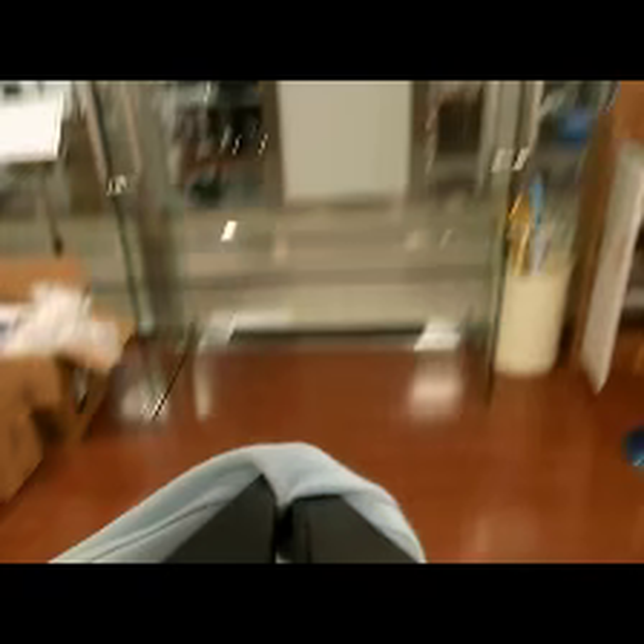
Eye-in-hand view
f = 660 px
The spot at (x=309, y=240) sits 2.55 m from the camera.
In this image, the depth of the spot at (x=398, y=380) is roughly 2.33 m.
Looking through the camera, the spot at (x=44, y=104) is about 2.16 m away.
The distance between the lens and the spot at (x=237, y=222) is 2.56 m.
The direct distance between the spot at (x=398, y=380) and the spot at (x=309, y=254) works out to 0.62 m.
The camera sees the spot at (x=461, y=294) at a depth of 2.51 m.
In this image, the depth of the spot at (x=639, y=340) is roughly 2.37 m.
